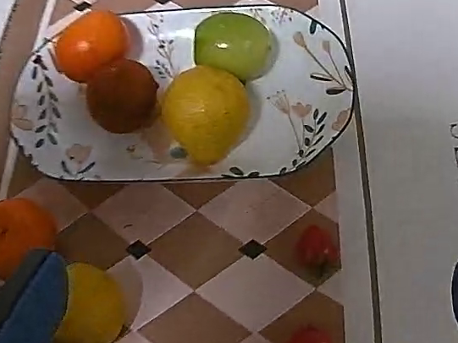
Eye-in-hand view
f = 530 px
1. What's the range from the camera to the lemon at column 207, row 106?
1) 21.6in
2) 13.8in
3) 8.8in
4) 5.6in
2) 13.8in
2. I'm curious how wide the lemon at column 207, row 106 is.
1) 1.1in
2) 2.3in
2) 2.3in
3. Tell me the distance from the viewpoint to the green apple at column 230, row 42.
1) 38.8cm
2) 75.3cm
1) 38.8cm
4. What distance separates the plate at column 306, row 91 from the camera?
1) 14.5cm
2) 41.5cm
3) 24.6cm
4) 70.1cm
2) 41.5cm
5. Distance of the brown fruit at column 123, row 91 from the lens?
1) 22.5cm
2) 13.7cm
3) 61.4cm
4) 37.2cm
4) 37.2cm
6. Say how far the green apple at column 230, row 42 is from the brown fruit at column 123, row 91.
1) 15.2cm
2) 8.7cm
2) 8.7cm
